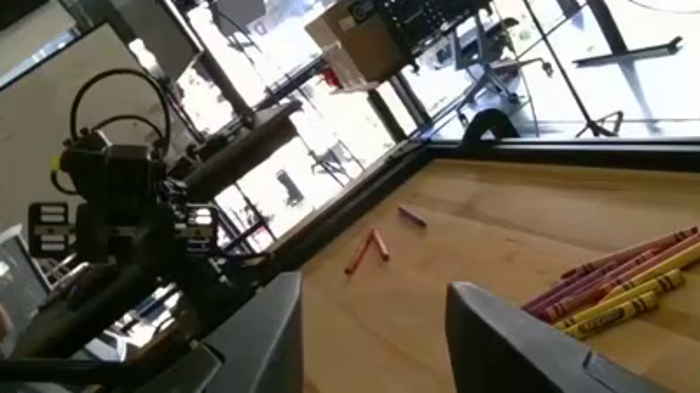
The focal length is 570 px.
- To drag the yellow Crayola crayon at <671, 280> toward the middle of the image, which side of it do you hold, right or left?
- Left.
- After a quarter turn to the left, which edge would the yellow Crayola crayon at <671, 280> be closer to, the top or bottom?
- Top.
